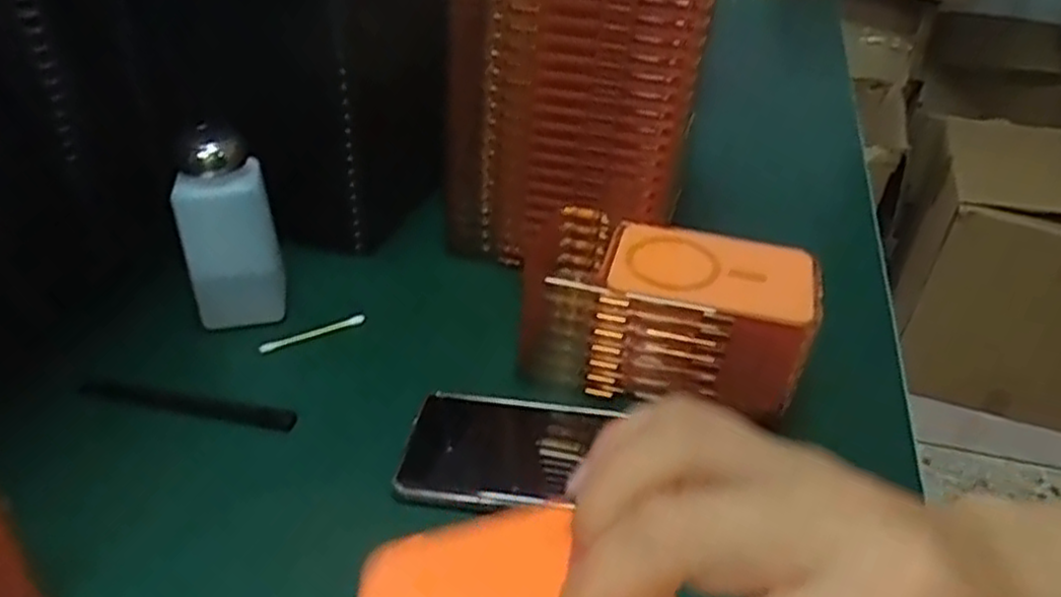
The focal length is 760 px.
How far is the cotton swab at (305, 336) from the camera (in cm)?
50.9
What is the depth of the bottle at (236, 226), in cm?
49.1
